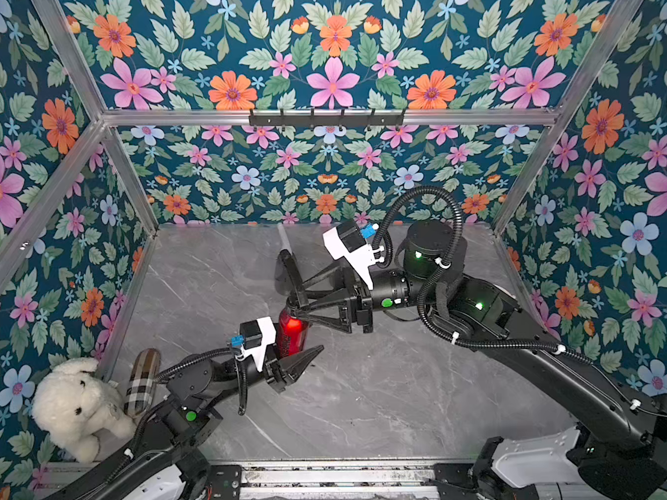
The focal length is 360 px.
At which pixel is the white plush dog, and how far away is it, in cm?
(73, 406), 67.8 cm
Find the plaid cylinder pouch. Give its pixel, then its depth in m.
(140, 389), 0.848 m
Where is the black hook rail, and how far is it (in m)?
(373, 121), 0.939 m
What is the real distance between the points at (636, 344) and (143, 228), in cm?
136.8
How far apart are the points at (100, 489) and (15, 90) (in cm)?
73.2
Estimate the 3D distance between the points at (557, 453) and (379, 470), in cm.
38.1
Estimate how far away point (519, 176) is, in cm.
110.9
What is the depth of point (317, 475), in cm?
77.7
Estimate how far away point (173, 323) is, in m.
1.004
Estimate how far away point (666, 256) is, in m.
0.696
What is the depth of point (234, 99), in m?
0.927
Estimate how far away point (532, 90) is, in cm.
91.0
